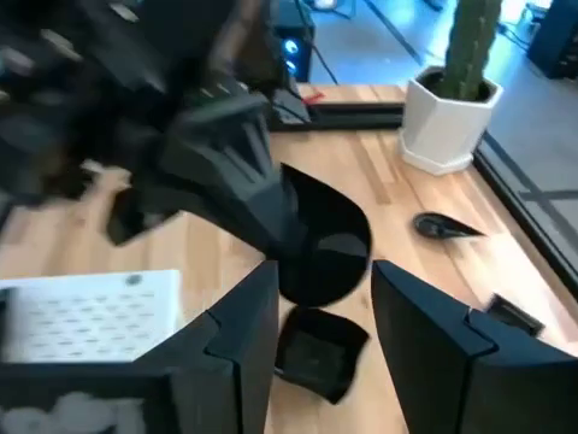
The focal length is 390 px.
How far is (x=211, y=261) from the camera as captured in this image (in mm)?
505

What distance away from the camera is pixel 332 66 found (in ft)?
9.612

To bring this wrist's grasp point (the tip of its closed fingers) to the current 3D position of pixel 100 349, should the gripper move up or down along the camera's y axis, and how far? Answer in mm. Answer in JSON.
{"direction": "down", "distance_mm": 67}

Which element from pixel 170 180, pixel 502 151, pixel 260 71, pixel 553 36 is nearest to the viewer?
pixel 170 180

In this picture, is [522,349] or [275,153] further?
[275,153]

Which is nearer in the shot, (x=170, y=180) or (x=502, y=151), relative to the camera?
(x=170, y=180)

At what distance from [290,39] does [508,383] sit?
2413mm

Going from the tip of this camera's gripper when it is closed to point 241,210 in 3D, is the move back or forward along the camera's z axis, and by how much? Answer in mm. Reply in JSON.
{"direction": "forward", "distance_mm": 72}

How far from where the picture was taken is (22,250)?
0.498m

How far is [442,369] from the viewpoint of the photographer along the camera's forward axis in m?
0.066

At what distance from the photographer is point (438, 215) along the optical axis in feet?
1.883

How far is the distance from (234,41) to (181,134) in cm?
4.4

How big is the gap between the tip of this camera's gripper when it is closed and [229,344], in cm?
5.2

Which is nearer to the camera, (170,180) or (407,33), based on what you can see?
(170,180)

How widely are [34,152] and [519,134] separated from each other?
9.386ft

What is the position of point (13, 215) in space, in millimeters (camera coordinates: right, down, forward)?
(-377, -3, 540)

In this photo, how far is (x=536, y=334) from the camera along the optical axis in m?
0.441

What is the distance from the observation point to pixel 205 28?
0.154 meters

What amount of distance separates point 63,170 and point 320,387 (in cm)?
29.9

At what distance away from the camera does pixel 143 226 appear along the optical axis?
250 millimetres

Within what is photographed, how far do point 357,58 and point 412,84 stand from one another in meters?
2.690

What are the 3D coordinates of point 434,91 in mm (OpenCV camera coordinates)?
(235, -203, 623)

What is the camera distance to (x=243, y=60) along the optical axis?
24.43 inches

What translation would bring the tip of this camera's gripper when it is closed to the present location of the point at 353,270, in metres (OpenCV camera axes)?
(0.016, 0.006, 0.063)

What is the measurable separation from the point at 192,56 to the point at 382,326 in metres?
0.130

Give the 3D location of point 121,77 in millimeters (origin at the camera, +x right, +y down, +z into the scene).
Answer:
(-71, -59, 165)

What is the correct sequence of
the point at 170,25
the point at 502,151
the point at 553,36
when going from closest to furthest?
the point at 170,25, the point at 502,151, the point at 553,36
